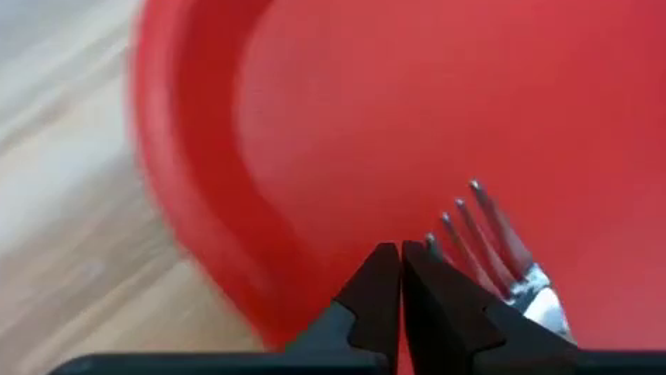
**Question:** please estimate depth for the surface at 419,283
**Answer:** 8.3 cm

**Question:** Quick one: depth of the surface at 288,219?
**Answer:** 12.9 cm

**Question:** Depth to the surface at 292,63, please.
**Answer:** 13.2 cm

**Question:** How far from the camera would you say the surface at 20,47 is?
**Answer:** 12.4 cm

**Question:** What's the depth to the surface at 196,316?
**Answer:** 12.5 cm

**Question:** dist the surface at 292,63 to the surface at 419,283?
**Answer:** 7.7 cm

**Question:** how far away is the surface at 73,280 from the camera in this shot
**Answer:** 12.2 cm

